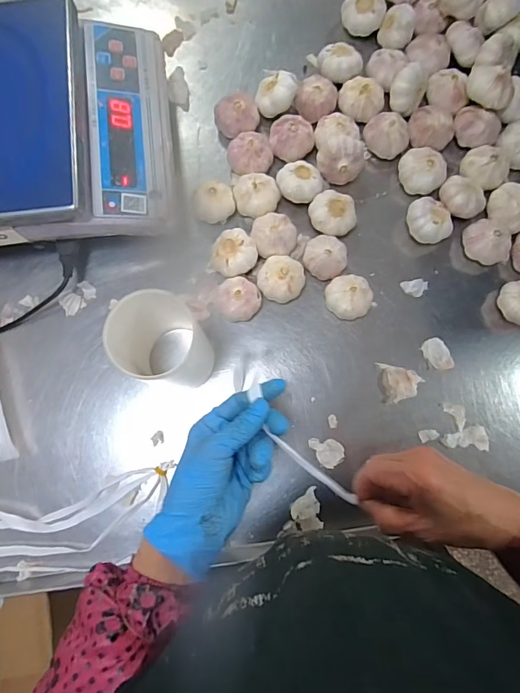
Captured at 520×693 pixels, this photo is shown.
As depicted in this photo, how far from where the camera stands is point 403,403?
522mm

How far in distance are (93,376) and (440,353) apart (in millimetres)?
433

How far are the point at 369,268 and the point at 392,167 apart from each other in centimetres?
15.5

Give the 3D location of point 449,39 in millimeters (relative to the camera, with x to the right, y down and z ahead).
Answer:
(259, -420, 582)

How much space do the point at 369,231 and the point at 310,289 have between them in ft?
0.379

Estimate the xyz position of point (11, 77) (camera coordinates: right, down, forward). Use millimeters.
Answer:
(-297, -322, 510)

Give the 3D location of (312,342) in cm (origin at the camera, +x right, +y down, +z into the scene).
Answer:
(6.6, -0.5, 53.7)

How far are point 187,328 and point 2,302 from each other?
0.805 feet

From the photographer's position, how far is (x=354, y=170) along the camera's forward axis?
547mm

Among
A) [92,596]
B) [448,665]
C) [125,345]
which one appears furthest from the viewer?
[125,345]

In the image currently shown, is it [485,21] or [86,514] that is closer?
[86,514]

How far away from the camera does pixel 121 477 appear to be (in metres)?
0.508

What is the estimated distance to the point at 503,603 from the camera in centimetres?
26.5

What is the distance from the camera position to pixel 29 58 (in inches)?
20.29

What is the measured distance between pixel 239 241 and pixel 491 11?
1.572ft

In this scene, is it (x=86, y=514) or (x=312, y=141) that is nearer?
(x=86, y=514)

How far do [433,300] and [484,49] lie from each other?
0.344 metres

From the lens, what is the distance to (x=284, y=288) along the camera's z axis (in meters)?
0.519

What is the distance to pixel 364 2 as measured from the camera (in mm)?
585

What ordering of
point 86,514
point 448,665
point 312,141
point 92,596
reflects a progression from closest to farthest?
1. point 448,665
2. point 92,596
3. point 86,514
4. point 312,141

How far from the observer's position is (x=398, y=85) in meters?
0.562

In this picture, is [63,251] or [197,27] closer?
[63,251]

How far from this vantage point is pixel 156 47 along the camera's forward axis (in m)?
0.561
